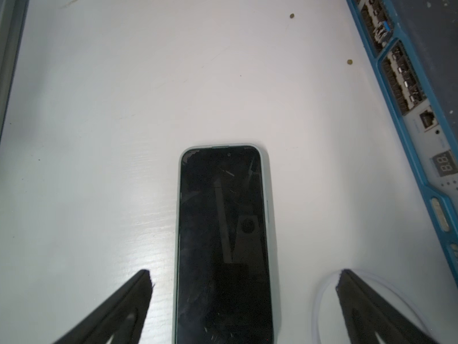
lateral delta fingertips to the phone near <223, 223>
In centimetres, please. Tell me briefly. 1.7 cm to the left, approximately.
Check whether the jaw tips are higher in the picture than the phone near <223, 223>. No.
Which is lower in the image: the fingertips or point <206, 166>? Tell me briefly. The fingertips are lower in the image.
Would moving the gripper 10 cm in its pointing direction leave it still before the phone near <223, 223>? no
